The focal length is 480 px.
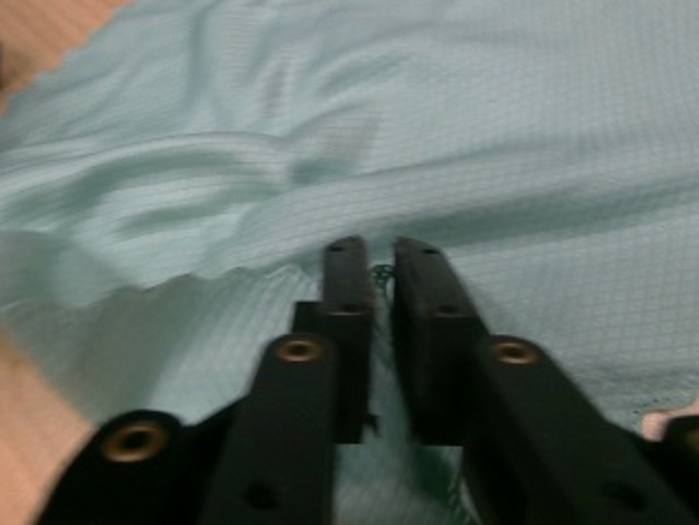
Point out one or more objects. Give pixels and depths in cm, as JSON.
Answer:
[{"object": "cloth", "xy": [534, 132], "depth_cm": 13.6}]

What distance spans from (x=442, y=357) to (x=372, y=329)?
0.012 meters

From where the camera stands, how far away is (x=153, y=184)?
5.52 inches

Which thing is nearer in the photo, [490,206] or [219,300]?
[219,300]

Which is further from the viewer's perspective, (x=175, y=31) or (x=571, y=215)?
(x=175, y=31)

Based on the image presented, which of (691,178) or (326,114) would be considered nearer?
(691,178)

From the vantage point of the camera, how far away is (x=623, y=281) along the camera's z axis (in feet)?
0.374

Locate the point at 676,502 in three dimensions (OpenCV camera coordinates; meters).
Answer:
(0.033, 0.024, 0.048)

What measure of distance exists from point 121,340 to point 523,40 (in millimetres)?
146

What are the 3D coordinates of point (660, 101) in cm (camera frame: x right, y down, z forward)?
(8.8, -4.6, 13.5)

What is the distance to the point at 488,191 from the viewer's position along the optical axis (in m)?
0.129

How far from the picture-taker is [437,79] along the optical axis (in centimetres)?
15.0

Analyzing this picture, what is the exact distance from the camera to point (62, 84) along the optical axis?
0.176 meters

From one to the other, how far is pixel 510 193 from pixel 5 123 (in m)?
0.178

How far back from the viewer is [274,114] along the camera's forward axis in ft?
0.502

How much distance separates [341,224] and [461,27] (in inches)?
3.72

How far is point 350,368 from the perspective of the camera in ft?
0.251

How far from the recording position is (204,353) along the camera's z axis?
0.097 m
